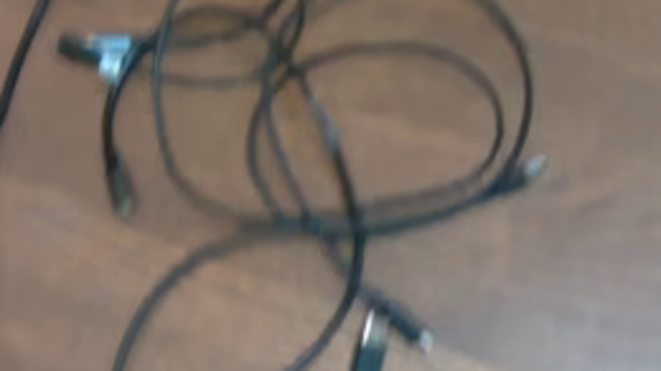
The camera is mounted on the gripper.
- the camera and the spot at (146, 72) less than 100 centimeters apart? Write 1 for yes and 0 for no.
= 1
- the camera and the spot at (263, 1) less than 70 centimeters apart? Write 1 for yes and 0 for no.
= 1
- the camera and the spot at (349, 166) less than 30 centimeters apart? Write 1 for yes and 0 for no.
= 0
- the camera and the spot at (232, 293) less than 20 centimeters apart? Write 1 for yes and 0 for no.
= 0
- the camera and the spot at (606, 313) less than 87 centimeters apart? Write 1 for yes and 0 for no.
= 1
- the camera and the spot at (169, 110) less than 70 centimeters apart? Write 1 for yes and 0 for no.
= 1
